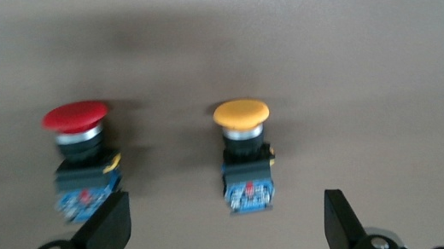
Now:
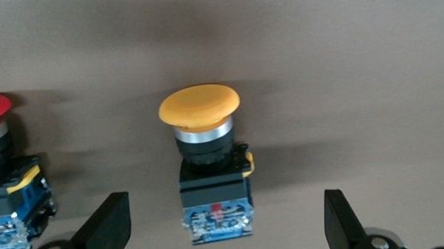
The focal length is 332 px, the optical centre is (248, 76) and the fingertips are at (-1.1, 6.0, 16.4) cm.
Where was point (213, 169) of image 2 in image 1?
[249, 158]
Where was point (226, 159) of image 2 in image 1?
[258, 152]
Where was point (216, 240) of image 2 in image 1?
[246, 212]
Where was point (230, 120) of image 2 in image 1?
[262, 125]
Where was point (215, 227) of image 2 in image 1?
[247, 202]
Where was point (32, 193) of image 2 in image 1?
[113, 175]
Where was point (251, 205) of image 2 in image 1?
[273, 186]
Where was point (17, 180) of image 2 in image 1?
[109, 164]
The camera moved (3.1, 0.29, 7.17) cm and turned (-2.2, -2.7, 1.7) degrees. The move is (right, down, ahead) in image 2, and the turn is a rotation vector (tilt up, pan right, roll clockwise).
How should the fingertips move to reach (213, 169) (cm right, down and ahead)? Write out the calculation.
Same point in image 1: (249, 158)
Lens distortion: small
Corrected for the turn = (249, 158) rotated by (2.2, 2.7, -1.7) degrees = (267, 144)
Shift in x = 267 − 213 = 54 px
Pixels from centre = 267 − 248 = 19 px
Depth = (focal length × move right − pixels from centre × move ahead) ÷ shift = (332 × 3.1 − 19 × 7.17) ÷ 54 = (1029.2 − 136.23) ÷ 54 = 892.97 ÷ 54 = 16.5 cm
Right of the camera = (x − centre x) × depth ÷ focal length = (213 − 248) × 16.5 ÷ 332 = -1.7 cm
Down from the camera = (y − centre y) × depth ÷ focal length = (169 − 76) × 16.5 ÷ 332 = 4.6 cm
From the fingertips = (right, down, depth) − fingertips = (-1.7, 4.6, 16.5) − (-1.1, 6.0, 16.4) = (-0.6, -1.4, 0.1) cm
Between the fingers? maybe
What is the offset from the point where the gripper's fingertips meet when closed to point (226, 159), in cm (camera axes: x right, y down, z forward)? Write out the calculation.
Same point in image 1: (258, 152)
Lens distortion: small
Corrected for the turn = (258, 152) rotated by (2.2, 2.7, -1.7) degrees = (276, 138)
Shift in x = 276 − 226 = 50 px
Pixels from centre = 276 − 248 = 28 px
Depth = (focal length × move right − pixels from centre × move ahead) ÷ shift = (332 × 3.1 − 28 × 7.17) ÷ 50 = (1029.2 − 200.76) ÷ 50 = 828.44 ÷ 50 = 16.6 cm
Right of the camera = (x − centre x) × depth ÷ focal length = (226 − 248) × 16.6 ÷ 332 = -1.1 cm
Down from the camera = (y − centre y) × depth ÷ focal length = (159 − 76) × 16.6 ÷ 332 = 4.2 cm
From the fingertips = (right, down, depth) − fingertips = (-1.1, 4.2, 16.6) − (-1.1, 6.0, 16.4) = (0.0, -1.8, 0.2) cm
Between the fingers? maybe
